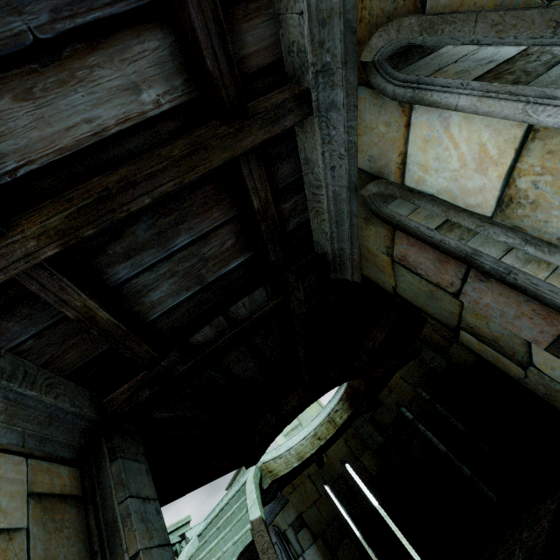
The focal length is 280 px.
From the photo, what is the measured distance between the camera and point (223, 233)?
8.68 ft

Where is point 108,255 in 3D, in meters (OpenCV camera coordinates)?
(-1.32, -0.18, 2.15)

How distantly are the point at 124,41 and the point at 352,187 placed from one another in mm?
1894

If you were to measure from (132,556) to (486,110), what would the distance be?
3.55m

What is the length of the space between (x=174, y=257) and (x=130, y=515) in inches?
81.6

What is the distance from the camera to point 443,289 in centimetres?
237

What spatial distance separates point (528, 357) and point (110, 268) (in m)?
3.27

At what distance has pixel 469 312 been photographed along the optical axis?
230cm

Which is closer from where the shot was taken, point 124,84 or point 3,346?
point 124,84

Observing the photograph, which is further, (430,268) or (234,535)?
(234,535)

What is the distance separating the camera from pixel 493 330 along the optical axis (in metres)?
2.21

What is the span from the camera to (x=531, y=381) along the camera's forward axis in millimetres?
2270

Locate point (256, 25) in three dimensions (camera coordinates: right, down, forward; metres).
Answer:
(-0.16, -1.72, 1.89)

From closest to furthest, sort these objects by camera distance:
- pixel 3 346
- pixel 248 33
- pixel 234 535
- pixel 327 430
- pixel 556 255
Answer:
pixel 556 255 → pixel 248 33 → pixel 3 346 → pixel 234 535 → pixel 327 430

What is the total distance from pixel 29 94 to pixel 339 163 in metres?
2.09

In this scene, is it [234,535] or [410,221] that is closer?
[410,221]

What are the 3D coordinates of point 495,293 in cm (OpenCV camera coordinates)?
(152, 10, 197)

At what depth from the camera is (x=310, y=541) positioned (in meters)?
8.16

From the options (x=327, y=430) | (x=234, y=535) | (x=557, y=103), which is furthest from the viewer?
(x=327, y=430)

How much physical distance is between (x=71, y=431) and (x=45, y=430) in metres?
0.25

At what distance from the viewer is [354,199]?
2.65m

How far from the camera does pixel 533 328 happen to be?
6.20 feet

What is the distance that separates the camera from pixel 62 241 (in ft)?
5.45
